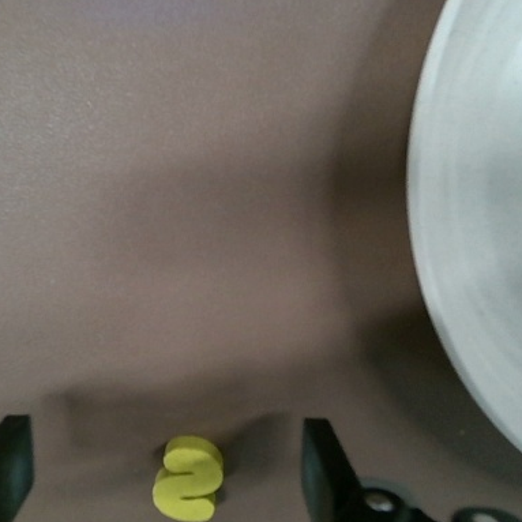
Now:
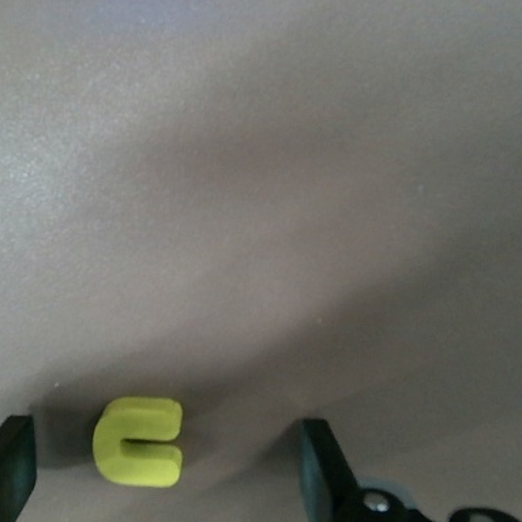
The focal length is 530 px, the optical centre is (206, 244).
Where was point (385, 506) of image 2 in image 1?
on the gripper
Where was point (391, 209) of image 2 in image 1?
[29, 293]
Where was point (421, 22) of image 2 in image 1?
[70, 146]
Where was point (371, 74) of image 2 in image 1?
[24, 179]
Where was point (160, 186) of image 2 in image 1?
out of view
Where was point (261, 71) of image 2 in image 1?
out of view
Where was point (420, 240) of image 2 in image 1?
[50, 324]
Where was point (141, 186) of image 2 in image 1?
out of view
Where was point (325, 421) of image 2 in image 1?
on the gripper
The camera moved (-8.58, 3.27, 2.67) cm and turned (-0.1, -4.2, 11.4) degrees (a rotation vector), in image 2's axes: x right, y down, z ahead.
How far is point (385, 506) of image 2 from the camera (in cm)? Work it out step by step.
Same point in image 1: it moves with the camera, so can't triangulate
Estimated depth: about 10.5 cm
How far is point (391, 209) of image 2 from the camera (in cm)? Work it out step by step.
Same point in image 1: (29, 293)
Lens distortion: small
Corrected for the turn = (29, 293) rotated by (0.1, 4.2, -11.4) degrees = (84, 321)
Parallax in x = 84 - 391 = -307 px
Pixels from centre = 84 - 206 = -122 px
Depth = (focal length * move right - pixels from centre * move ahead) / parallax = (530 * (-8.58) - (-122) * 2.67) / (-307) = (-4547.4 - (-325.74)) / (-307) = -4221.66 / (-307) = 13.8 cm
